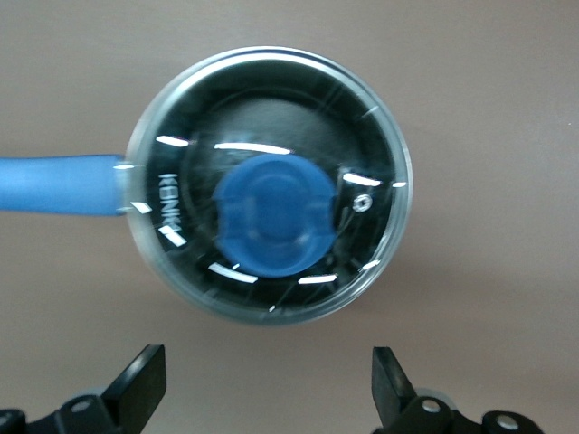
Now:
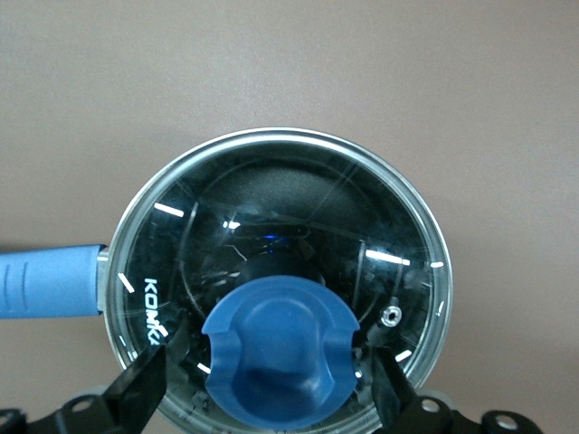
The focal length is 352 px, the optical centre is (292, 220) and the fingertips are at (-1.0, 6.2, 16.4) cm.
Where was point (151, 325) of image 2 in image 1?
[166, 214]
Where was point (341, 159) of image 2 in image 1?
[324, 84]
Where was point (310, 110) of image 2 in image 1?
[295, 44]
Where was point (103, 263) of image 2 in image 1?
[121, 170]
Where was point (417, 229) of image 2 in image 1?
[387, 148]
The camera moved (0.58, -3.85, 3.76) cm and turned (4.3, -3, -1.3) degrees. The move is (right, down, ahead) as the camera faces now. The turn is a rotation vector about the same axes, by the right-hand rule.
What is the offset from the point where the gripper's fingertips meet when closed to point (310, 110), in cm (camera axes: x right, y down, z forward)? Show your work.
Same point in image 1: (295, 44)
Lens distortion: small
With the camera's turn undone = (295, 44) rotated by (-4.3, 3, 1.3) degrees = (317, 76)
Disparity in y = 76 - 110 = -34 px
Pixels from centre = 76 - 220 = -144 px
Depth = (focal length × move down - pixels from centre × move ahead) / disparity = (352 × (-3.85) - (-144) × 3.76) / (-34) = (-1355.2 - (-541.44)) / (-34) = -813.76 / (-34) = 23.9 cm
Right of the camera = (x - centre x) × depth / focal length = (310 - 292) × 23.9 / 352 = 1.2 cm
Down from the camera = (y - centre y) × depth / focal length = (110 - 220) × 23.9 / 352 = -7.5 cm
Offset = (right, down, depth) - fingertips = (1.2, -7.5, 23.9) - (-1.0, 6.2, 16.4) = (2.2, -13.7, 7.5) cm
Would closing now pinch that exact spot? no
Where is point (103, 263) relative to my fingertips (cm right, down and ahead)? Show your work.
Same point in image 1: (121, 170)
Lens distortion: small
With the camera's turn undone = (121, 170) rotated by (-4.3, 3, 1.3) degrees = (145, 194)
Disparity in y = 194 - 263 = -69 px
Pixels from centre = 194 - 220 = -26 px
Depth = (focal length × move down - pixels from centre × move ahead) / disparity = (352 × (-3.85) - (-26) × 3.76) / (-69) = (-1355.2 - (-97.76)) / (-69) = -1257.44 / (-69) = 18.2 cm
Right of the camera = (x - centre x) × depth / focal length = (103 - 292) × 18.2 / 352 = -9.8 cm
Down from the camera = (y - centre y) × depth / focal length = (263 - 220) × 18.2 / 352 = 2.2 cm
Offset = (right, down, depth) - fingertips = (-9.8, 2.2, 18.2) - (-1.0, 6.2, 16.4) = (-8.8, -4.0, 1.8) cm
Would closing now pinch that exact spot? no
